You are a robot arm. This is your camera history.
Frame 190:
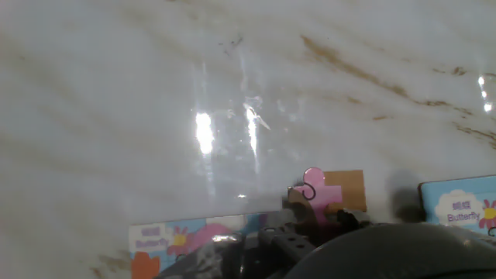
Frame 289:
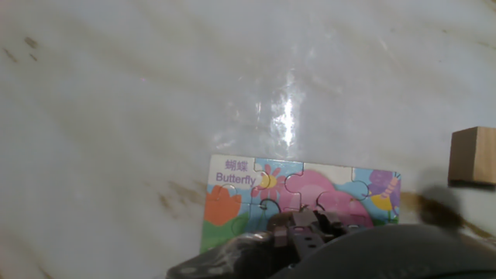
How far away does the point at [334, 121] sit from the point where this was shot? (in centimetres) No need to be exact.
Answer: 23 centimeters
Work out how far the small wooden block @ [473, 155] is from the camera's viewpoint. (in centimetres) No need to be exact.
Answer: 19 centimeters
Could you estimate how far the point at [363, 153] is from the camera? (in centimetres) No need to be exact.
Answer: 22 centimeters
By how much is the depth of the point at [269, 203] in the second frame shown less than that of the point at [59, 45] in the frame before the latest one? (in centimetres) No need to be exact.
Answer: 6 centimeters
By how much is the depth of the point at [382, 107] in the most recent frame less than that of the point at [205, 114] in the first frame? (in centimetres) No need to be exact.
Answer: 5 centimeters
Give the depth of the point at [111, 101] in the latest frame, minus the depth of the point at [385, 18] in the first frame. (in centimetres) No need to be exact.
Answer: -5 centimeters
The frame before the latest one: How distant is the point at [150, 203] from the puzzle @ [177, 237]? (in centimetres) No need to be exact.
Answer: 3 centimeters
